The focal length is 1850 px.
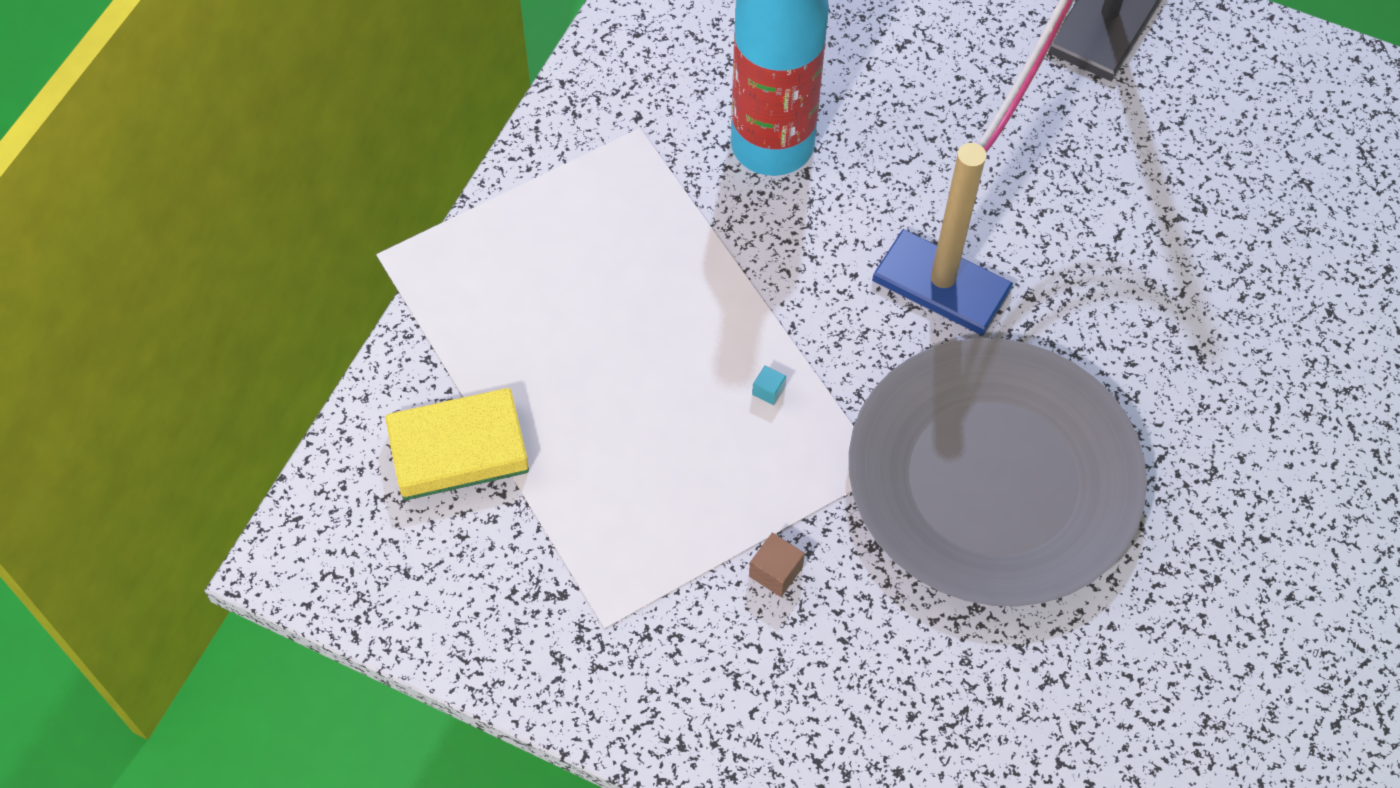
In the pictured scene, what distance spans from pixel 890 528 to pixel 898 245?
0.27m

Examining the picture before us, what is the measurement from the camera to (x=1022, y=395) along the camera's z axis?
153.4cm

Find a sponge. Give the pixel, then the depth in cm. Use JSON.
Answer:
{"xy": [456, 444], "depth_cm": 148.7}

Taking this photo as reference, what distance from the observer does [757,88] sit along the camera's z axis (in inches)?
60.78

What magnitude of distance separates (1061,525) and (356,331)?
3.447 ft

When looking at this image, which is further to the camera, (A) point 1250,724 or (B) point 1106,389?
(B) point 1106,389

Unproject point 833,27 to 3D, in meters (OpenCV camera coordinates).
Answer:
(0.125, -0.342, 1.727)

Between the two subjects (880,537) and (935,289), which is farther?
(935,289)

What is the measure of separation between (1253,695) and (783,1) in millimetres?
651

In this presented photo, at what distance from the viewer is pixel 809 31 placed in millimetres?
1485

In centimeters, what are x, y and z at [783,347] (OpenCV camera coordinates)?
(7.1, -3.9, 156.3)

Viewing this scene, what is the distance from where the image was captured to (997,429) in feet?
5.00

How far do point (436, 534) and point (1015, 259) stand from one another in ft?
1.81

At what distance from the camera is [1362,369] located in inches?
61.37

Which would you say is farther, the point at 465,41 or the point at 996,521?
the point at 465,41

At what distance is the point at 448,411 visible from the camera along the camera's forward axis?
1501mm

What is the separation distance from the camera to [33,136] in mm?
1470

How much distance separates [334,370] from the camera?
2224 mm
